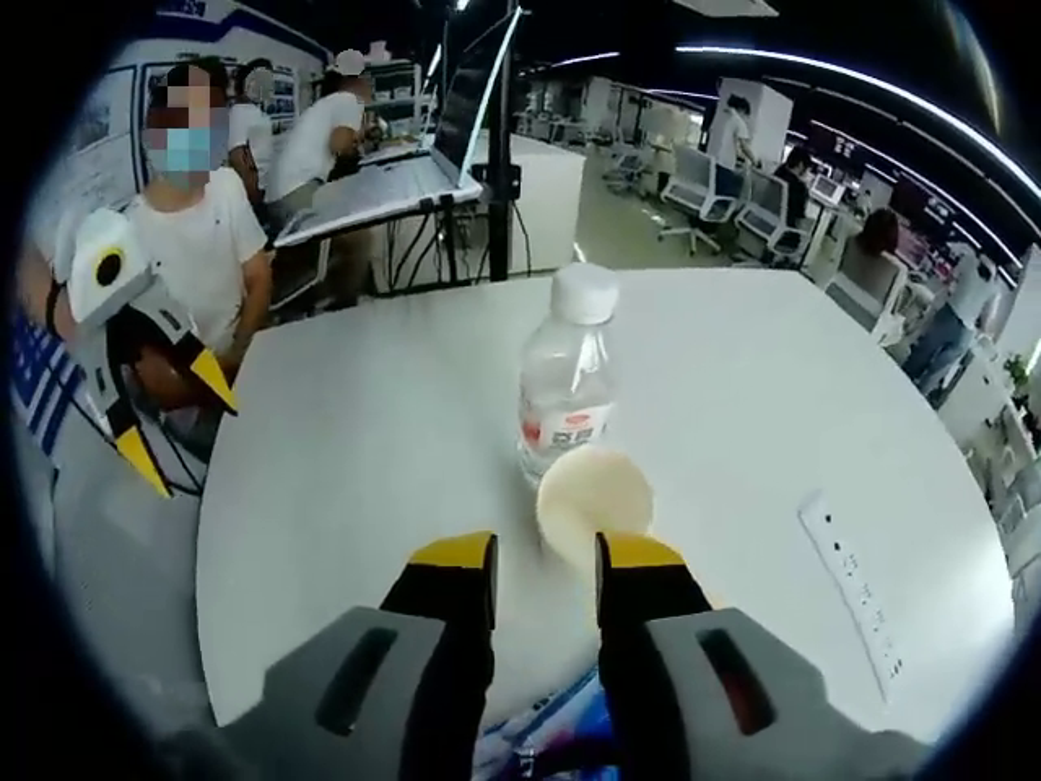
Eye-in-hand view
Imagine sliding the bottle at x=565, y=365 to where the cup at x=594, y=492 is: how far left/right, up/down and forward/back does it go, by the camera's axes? 2.0 cm to the right / 7.5 cm down / 2.5 cm forward
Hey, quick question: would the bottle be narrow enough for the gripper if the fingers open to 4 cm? nope
